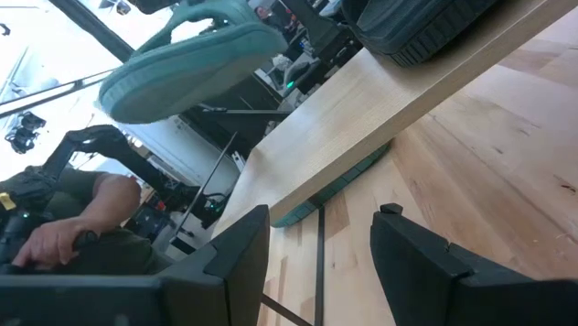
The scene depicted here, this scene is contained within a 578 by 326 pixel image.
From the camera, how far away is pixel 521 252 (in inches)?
8.28

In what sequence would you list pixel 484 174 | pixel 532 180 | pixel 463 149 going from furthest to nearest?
pixel 463 149 > pixel 484 174 > pixel 532 180

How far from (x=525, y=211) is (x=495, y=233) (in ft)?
0.09

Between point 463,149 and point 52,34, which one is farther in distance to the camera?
point 52,34

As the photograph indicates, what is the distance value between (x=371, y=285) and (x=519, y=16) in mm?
247

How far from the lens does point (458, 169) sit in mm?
308

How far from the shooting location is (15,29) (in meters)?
2.63

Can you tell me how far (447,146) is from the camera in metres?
0.34

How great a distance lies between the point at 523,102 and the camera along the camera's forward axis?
0.30m

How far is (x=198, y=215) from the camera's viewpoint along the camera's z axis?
2.952ft

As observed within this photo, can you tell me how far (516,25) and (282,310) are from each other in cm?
28.8

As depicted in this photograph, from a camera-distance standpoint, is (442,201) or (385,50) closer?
(385,50)

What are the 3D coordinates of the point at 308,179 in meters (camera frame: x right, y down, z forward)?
(0.015, 0.012, 0.230)

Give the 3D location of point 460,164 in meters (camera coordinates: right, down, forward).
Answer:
(0.181, 0.001, 0.311)

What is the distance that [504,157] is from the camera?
0.906 ft

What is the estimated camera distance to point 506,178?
0.853 ft

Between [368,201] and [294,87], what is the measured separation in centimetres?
80.3

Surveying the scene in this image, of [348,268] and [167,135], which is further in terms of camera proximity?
[167,135]

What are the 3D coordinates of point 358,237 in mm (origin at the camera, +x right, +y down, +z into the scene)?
(83, 90, 359)

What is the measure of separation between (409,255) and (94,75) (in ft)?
12.72

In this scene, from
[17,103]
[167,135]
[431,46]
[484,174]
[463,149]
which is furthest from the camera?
[167,135]

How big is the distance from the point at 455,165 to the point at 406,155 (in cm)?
8.2

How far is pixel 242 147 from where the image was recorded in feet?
2.53
